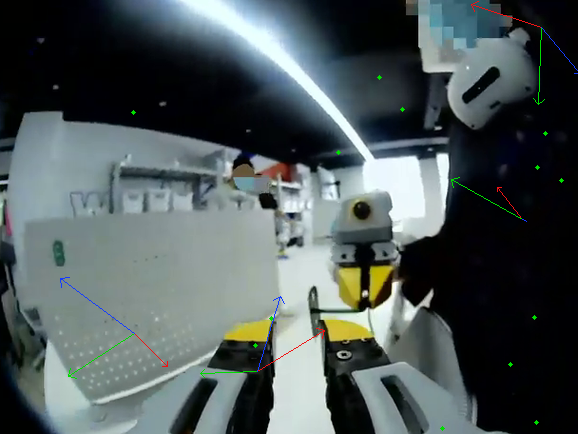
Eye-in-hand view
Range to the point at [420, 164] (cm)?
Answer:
Approx. 442.0 cm
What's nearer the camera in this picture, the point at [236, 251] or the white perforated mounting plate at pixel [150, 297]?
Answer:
The white perforated mounting plate at pixel [150, 297]
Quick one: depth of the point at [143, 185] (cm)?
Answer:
Approx. 221.9 cm
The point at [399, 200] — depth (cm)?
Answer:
Approx. 471.4 cm
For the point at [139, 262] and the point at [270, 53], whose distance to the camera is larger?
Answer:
The point at [270, 53]
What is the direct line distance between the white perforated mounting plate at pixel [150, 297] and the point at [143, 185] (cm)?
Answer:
Approx. 263.0 cm
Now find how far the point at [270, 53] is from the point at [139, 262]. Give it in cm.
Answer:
Approx. 190.4 cm
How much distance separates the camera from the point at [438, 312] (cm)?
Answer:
Approx. 24.0 cm
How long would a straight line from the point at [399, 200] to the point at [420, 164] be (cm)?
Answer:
Approx. 122.0 cm
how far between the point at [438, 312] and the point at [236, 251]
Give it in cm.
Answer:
Approx. 49.4 cm
